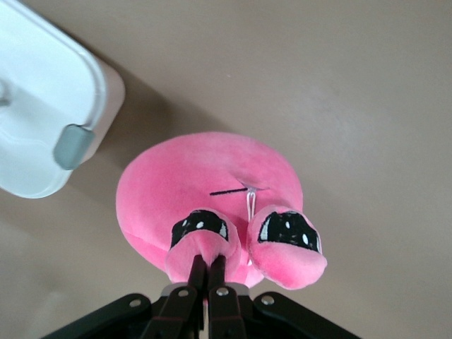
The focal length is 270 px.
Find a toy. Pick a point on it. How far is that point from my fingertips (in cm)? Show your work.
Where the fingertips would meet: pixel (209, 270), depth ≈ 16.4 cm
Toy: pixel (210, 194), depth ≈ 20.8 cm
Forward = object depth - fingertip depth = 20.8 - 16.4 = 4.4 cm
Right of the fingertips ≈ -0.2 cm
Down from the fingertips ≈ -4.2 cm
Distance = sqrt(forward^2 + right^2 + down^2) = sqrt(4.4^2 + (-0.2)^2 + (-4.2)^2) = 6.1 cm
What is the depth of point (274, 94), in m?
0.480
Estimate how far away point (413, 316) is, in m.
0.593
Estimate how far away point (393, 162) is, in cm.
50.2
